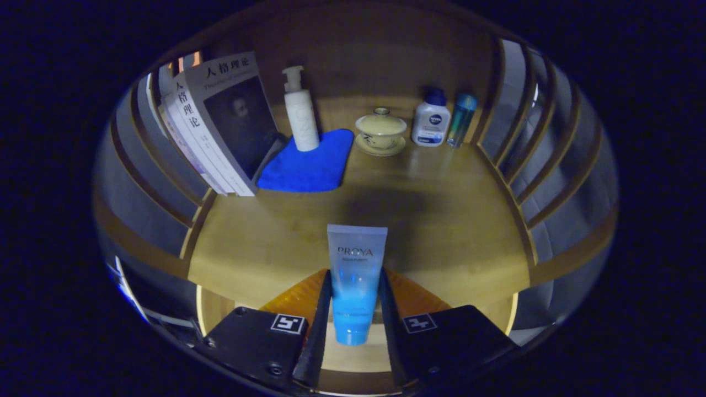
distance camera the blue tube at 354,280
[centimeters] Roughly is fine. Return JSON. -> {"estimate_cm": 13}
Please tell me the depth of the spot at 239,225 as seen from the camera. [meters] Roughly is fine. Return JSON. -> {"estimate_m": 0.21}
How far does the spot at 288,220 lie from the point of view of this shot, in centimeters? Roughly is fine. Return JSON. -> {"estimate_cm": 22}
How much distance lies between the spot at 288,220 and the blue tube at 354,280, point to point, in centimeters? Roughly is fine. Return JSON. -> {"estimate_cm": 13}
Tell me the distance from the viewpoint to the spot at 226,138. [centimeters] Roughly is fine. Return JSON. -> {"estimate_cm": 17}
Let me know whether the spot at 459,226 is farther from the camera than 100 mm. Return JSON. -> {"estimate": true}
